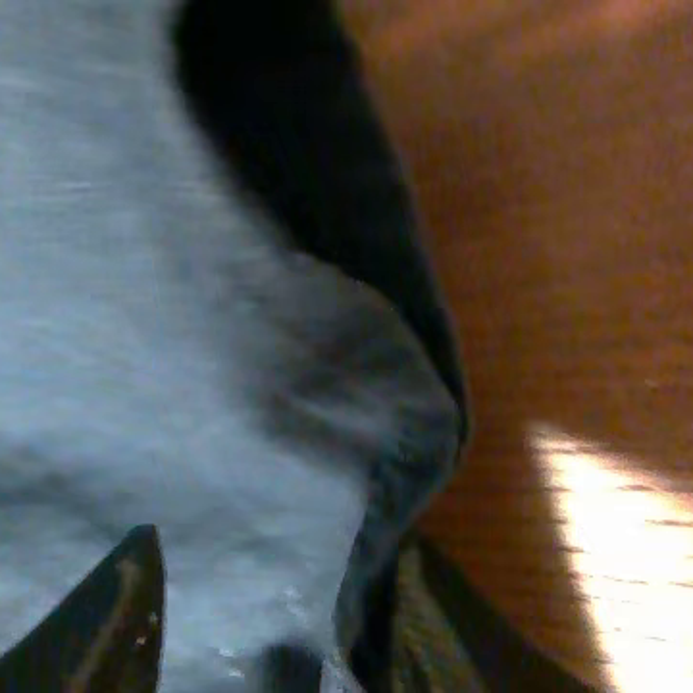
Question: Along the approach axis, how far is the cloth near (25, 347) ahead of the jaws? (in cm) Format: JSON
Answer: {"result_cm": 8.7}

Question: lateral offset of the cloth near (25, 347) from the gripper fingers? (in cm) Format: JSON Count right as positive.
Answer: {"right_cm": -6.9}

